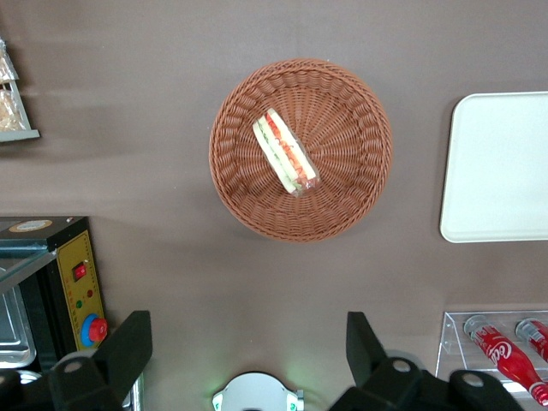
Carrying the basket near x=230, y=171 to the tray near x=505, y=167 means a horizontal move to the right in the frame.
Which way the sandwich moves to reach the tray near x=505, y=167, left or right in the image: right.
